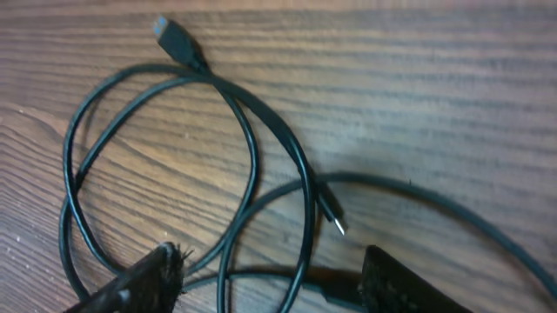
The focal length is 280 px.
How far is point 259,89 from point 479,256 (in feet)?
0.419

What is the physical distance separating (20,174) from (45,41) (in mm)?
96

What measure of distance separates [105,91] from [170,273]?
147 millimetres

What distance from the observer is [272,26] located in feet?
0.510

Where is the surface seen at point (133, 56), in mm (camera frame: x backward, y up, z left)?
(-178, 62, 90)

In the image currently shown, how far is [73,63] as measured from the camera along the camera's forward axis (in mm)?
191

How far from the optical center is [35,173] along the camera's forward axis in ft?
0.617

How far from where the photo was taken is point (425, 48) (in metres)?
0.133

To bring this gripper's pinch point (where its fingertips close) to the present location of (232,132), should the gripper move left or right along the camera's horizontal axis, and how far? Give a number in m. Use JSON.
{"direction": "left", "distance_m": 0.023}

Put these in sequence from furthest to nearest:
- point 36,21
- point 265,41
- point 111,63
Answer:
point 36,21 > point 111,63 > point 265,41

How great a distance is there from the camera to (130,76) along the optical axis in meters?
0.177

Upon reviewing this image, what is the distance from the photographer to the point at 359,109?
13.8 cm

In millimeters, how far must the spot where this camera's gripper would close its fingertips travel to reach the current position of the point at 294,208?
47

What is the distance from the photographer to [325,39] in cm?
14.7

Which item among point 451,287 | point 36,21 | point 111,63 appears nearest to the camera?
point 451,287

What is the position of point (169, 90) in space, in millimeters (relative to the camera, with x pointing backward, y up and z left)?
(-168, 38, 64)

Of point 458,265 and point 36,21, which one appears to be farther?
point 36,21

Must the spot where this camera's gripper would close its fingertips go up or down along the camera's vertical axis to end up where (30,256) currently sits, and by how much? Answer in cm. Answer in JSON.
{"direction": "down", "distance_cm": 3.1}

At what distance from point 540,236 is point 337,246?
81mm

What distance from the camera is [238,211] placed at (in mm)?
147

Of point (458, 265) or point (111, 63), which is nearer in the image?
point (458, 265)

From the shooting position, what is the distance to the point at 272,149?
0.482 ft

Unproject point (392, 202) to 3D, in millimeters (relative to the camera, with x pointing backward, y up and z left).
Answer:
(-129, -22, -54)

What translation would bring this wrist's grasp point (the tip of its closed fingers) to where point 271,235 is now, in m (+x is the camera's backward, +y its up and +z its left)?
(-0.047, -0.005, 0.002)

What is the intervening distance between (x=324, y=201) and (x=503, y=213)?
7.5 cm

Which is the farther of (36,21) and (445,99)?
(36,21)

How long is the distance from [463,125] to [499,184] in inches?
1.14
